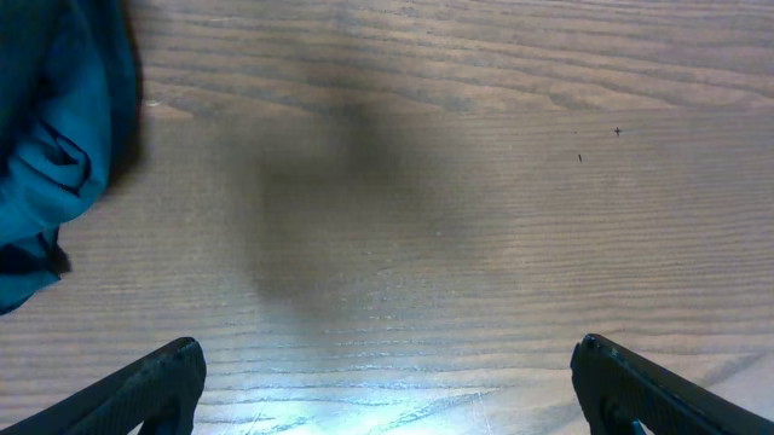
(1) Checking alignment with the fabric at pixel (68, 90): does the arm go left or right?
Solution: Hmm, left.
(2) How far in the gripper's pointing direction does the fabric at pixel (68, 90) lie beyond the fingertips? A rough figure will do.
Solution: 12 centimeters from the fingertips.
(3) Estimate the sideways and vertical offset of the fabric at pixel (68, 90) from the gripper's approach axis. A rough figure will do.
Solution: It's 15 centimeters to the left and 5 centimeters up in the gripper's frame.
